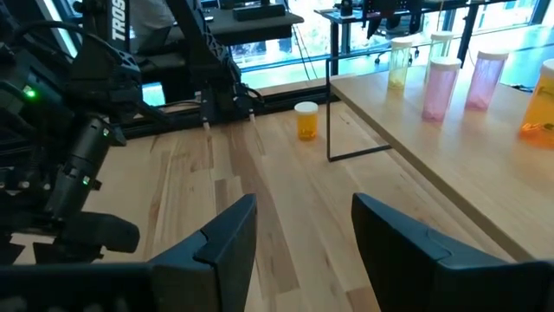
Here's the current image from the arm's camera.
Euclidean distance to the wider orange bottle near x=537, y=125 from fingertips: 257 millimetres
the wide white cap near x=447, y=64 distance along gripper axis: 181 millimetres
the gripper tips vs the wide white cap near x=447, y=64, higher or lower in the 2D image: Lower
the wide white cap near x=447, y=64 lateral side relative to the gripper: Right
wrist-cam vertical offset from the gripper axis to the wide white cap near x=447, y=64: Up 45 millimetres
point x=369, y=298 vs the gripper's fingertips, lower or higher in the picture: Lower
